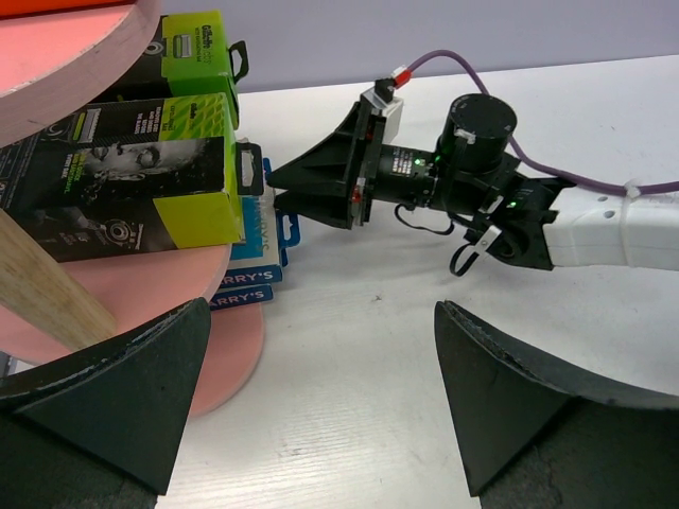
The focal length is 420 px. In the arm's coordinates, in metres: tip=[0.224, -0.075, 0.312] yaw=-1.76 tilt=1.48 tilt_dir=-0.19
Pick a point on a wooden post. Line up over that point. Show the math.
Wooden post: at (38, 291)
Where the gripper would land: (327, 453)
Offset right in the image ≈ -0.134 m
Offset up in the image ≈ 0.023 m
Image right, in the arm's axes = (cos(yaw), sin(yaw)) = (cos(-1.76), sin(-1.76)) = (-0.188, -0.982)
Image up, in the arm's axes = (-sin(yaw), cos(yaw)) = (0.982, -0.188)
Move = offset right * image right + offset up * image up = -0.134 * (-0.188, -0.982) + 0.023 * (0.982, -0.188) = (0.048, 0.127) m
Goal = tip + move = (0.224, -0.075) + (0.048, 0.127) = (0.272, 0.052) m
Distance to move = sqrt(0.048^2 + 0.127^2) = 0.136 m
Lined up to begin with (within 0.02 m)? 0.136 >= 0.02, so no
